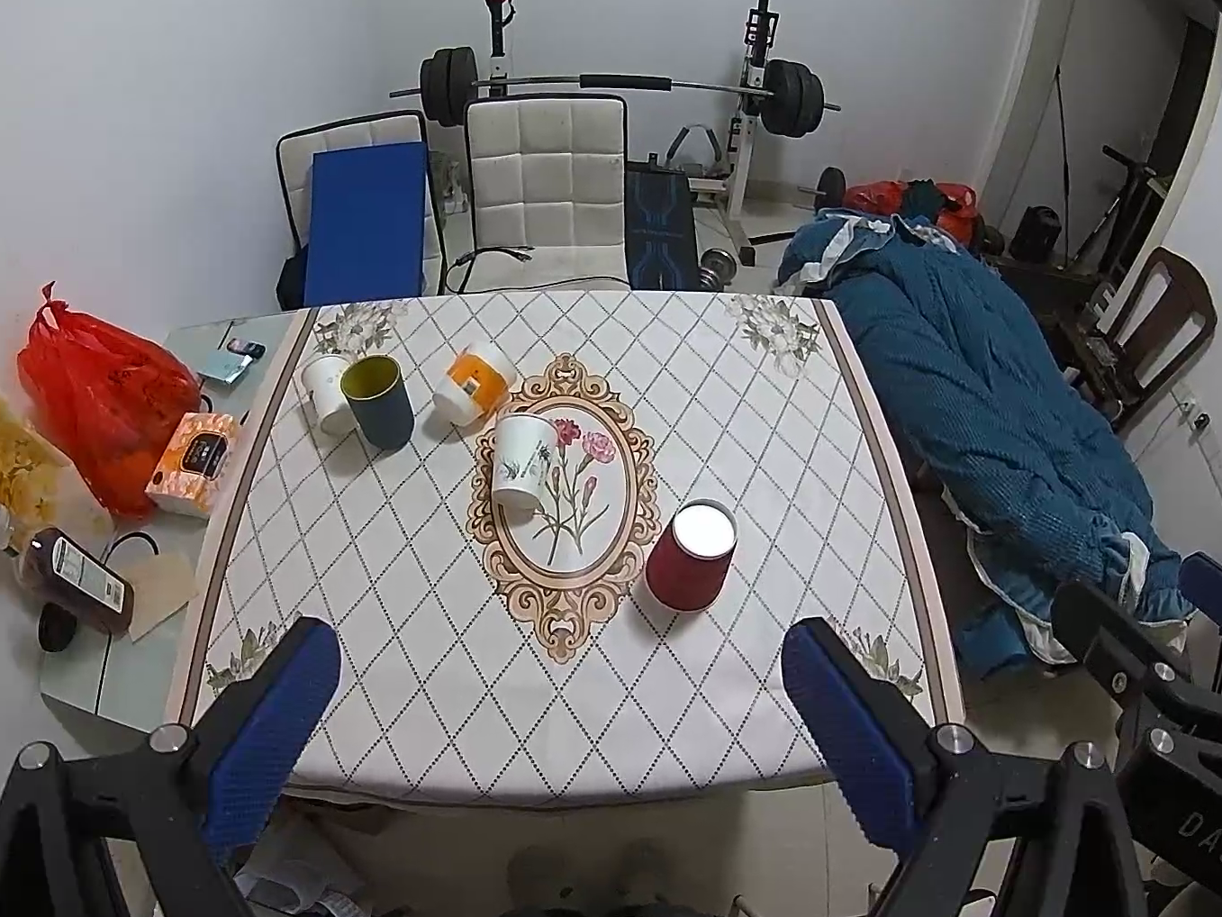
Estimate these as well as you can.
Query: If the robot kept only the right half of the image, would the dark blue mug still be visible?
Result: no
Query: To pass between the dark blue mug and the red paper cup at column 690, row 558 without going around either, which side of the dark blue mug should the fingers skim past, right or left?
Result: right
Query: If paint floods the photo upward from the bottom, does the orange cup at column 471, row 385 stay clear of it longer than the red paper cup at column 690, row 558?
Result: yes
